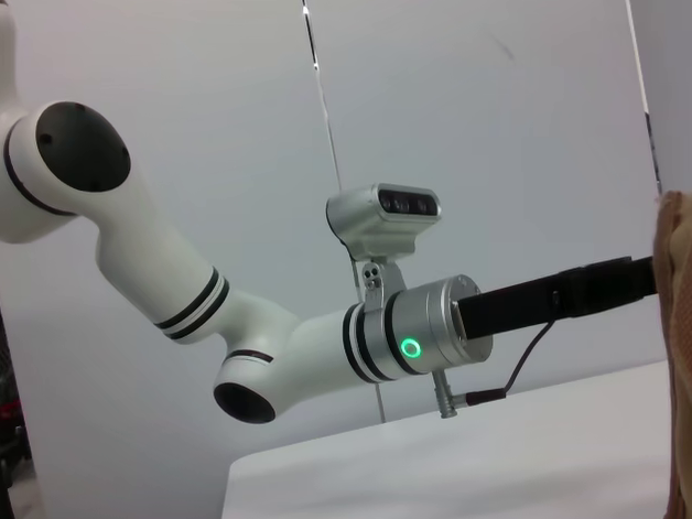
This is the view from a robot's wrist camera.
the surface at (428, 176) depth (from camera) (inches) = 32.8
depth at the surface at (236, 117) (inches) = 31.9
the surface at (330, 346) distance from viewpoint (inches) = 20.5
